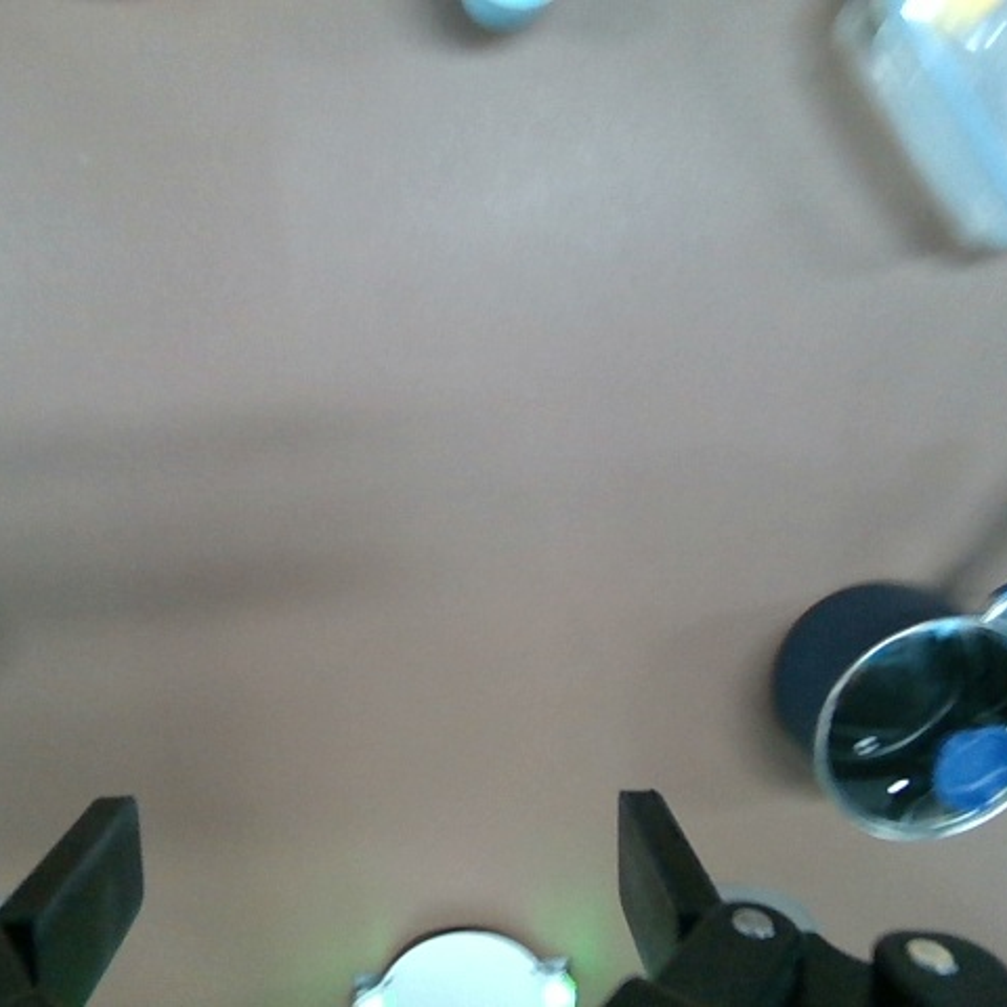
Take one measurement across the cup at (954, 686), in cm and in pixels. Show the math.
True size ≈ 16.5 cm
Edges: (933, 591), (985, 820)
Apparent size = sqrt((985 - 933)^2 + (820 - 591)^2) = 235 px
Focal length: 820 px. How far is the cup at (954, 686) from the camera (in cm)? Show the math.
Depth = focal length * true size / apparent size = 820 * 16.5 / 235 = 57.6 cm
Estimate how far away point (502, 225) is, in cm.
53.8
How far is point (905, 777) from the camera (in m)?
0.57
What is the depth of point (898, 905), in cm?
70.4
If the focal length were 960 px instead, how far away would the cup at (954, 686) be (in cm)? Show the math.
Depth = focal length * true size / apparent size = 960 * 16.5 / 235 = 67.4 cm
